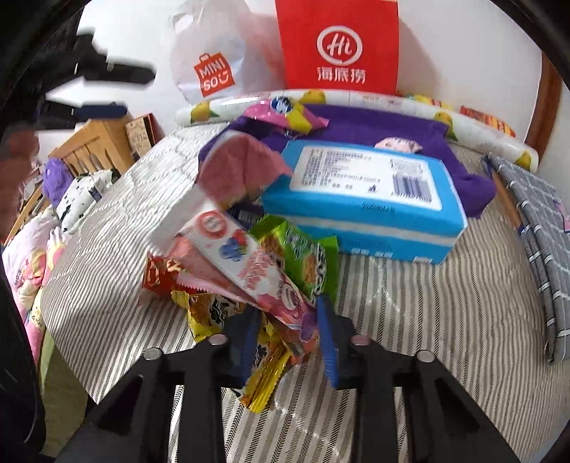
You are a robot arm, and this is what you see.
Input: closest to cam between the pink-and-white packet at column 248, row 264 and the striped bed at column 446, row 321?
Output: pink-and-white packet
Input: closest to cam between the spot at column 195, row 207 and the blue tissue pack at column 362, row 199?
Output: spot at column 195, row 207
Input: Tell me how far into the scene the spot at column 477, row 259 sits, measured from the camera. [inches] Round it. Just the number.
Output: 6
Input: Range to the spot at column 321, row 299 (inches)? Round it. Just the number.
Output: 4
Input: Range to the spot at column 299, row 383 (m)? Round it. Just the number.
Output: 0.12
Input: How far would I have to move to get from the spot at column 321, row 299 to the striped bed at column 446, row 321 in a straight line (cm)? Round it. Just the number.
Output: 11
